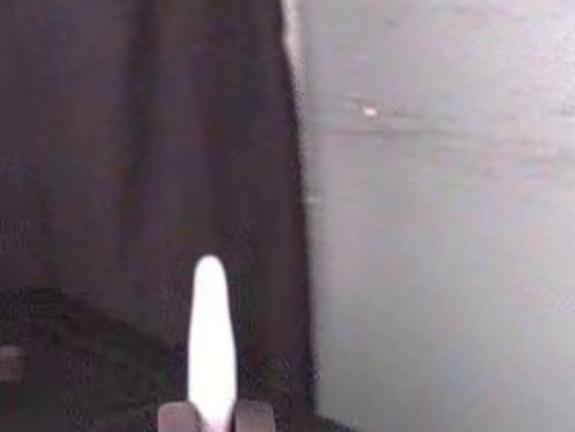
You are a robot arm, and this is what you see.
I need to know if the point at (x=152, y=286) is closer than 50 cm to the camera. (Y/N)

N

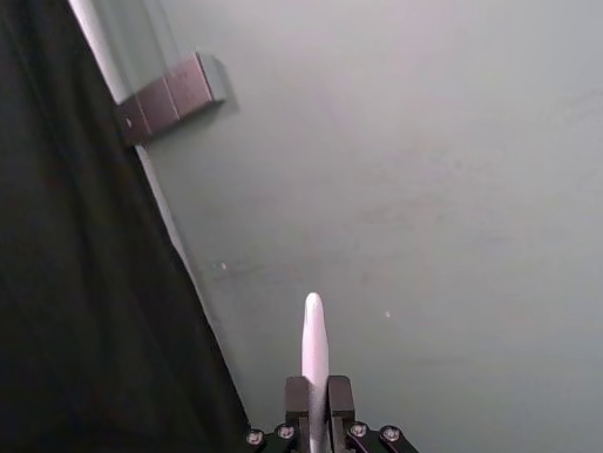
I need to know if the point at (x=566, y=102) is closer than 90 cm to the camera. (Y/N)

Y

